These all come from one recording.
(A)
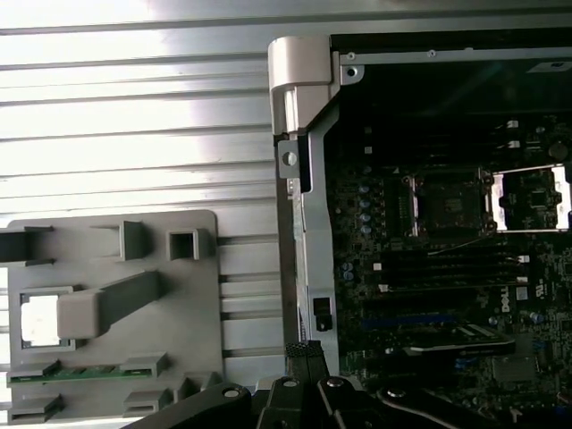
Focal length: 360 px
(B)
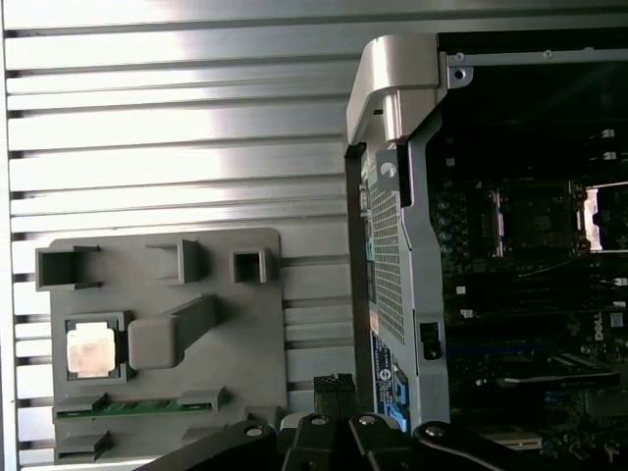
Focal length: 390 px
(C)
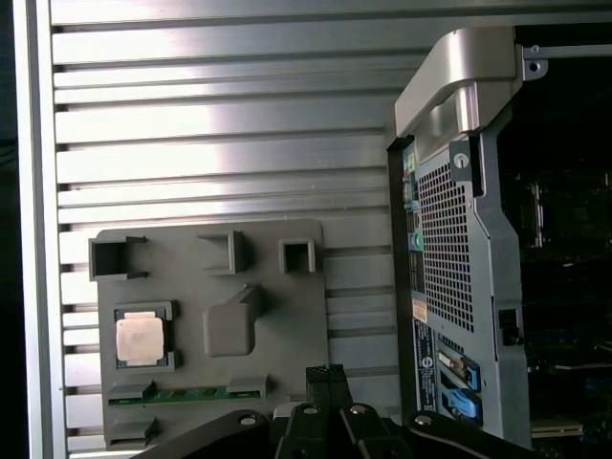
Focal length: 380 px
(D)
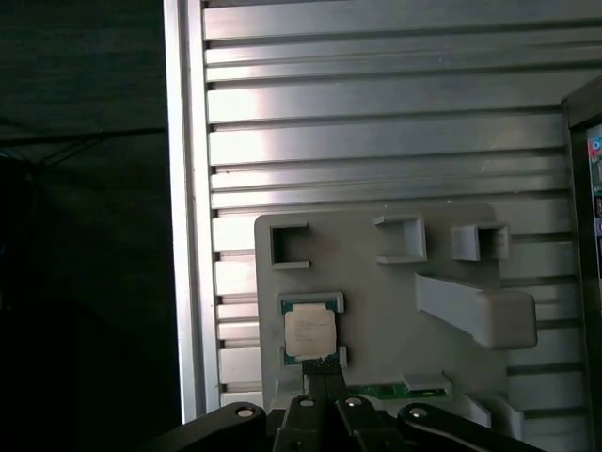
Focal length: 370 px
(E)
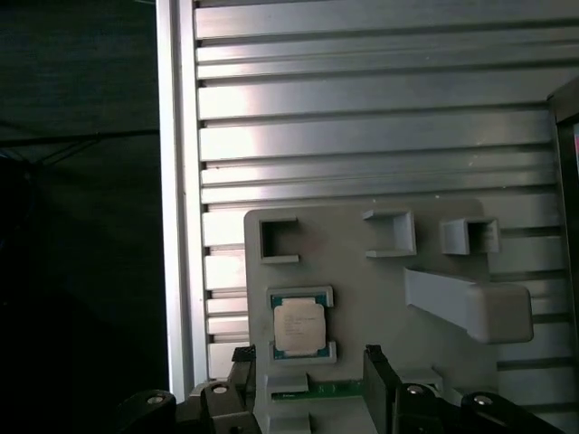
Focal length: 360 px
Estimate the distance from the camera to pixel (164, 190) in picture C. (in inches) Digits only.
14.7
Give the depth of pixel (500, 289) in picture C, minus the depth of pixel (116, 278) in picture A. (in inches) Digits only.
-6.4
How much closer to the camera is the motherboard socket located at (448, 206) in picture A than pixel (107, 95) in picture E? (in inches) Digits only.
33.7
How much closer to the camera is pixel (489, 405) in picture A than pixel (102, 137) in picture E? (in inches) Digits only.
29.1
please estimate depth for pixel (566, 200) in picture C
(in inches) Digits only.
14.1
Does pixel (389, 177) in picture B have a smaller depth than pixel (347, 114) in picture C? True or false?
True
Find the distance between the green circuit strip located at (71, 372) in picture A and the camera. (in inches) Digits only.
13.8
